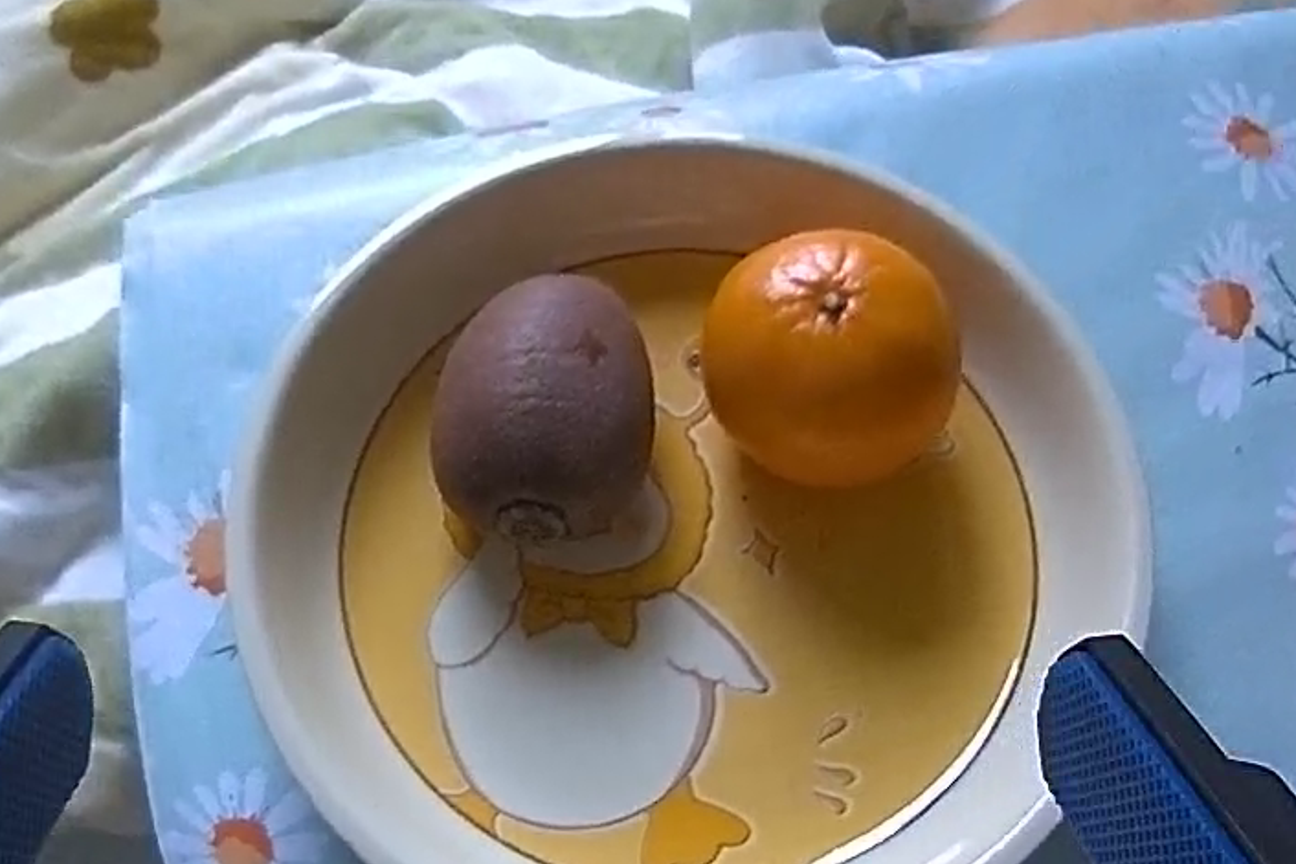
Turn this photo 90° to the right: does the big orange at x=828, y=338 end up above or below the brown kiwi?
below
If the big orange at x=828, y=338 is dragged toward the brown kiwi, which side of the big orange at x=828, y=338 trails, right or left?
right
